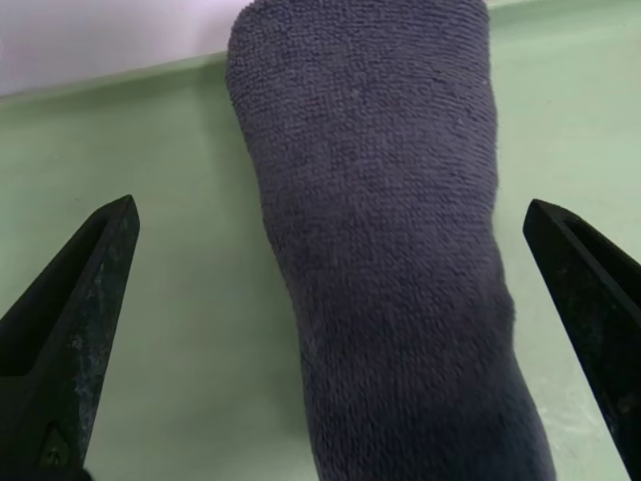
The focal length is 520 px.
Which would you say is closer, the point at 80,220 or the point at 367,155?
the point at 367,155

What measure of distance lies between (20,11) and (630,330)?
183 millimetres

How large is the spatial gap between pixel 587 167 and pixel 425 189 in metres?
0.070

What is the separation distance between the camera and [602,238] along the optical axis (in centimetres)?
10.5

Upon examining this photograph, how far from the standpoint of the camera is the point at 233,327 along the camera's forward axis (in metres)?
0.151

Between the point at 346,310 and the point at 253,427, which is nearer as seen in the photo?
the point at 346,310

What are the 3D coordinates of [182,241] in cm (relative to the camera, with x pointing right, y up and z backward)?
(-4.1, 0.0, -15.2)

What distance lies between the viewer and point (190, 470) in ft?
0.494

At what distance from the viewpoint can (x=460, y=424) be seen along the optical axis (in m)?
0.107

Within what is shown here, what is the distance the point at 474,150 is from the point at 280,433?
0.312ft

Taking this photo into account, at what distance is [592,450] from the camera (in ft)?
0.488

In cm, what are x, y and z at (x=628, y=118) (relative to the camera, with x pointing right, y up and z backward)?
(8.8, 3.5, -15.1)

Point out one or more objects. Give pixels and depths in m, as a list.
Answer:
- rolled dark grey cloth [379, 245]: 0.107 m

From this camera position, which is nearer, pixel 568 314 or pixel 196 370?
pixel 568 314

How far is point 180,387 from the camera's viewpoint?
0.151 meters

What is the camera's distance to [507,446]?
10.9cm

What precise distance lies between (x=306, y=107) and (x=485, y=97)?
4.0 centimetres

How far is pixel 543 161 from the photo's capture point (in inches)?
5.93
